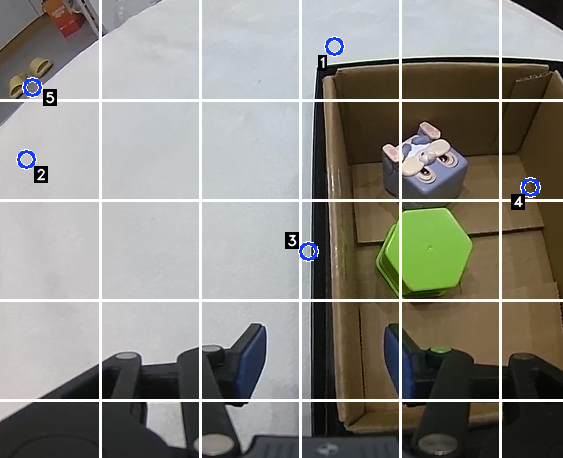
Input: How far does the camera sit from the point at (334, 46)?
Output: Approx. 14.4 in.
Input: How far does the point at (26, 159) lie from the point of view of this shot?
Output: Approx. 16.7 in.
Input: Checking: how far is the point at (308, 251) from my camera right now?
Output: Approx. 10.5 in.
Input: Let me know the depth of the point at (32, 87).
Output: Approx. 55.6 in.
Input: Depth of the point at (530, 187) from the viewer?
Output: Approx. 9.2 in.
